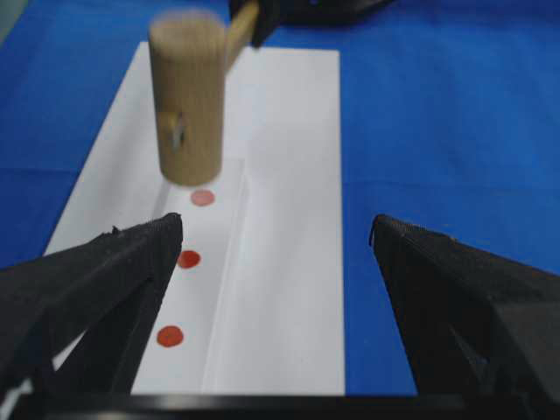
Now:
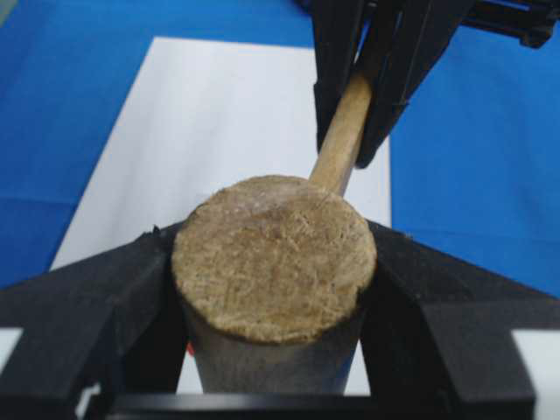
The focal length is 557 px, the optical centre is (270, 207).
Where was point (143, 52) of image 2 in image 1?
[130, 54]
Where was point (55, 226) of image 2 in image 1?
[61, 188]
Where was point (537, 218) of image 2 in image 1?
[460, 172]
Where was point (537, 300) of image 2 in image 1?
on the gripper
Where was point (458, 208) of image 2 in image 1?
[396, 166]
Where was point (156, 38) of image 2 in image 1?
[142, 43]
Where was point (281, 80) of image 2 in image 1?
[249, 73]
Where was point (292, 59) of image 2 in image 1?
[258, 58]
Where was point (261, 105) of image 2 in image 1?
[232, 93]
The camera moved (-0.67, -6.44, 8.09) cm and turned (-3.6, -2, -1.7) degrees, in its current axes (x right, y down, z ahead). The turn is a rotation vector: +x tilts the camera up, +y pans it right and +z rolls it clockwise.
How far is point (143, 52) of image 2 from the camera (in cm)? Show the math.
Same point in image 1: (130, 54)
Lens distortion: small
Corrected for the turn = (130, 54) rotated by (3.6, 2, 1.7) degrees = (153, 13)
Disparity in y = 13 - 52 = -39 px
Pixels from centre = 13 - 207 = -194 px
Depth = (focal length * move down - pixels from centre * move ahead) / disparity = (557 * (-6.44) - (-194) * 8.09) / (-39) = (-3587.08 - (-1569.46)) / (-39) = -2017.62 / (-39) = 51.7 cm
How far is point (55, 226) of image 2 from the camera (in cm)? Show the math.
Same point in image 1: (61, 188)
Lens distortion: small
Corrected for the turn = (61, 188) rotated by (3.6, 2, 1.7) degrees = (83, 147)
Disparity in y = 147 - 226 = -79 px
Pixels from centre = 147 - 207 = -60 px
Depth = (focal length * move down - pixels from centre * move ahead) / disparity = (557 * (-6.44) - (-60) * 8.09) / (-79) = (-3587.08 - (-485.4)) / (-79) = -3101.68 / (-79) = 39.3 cm
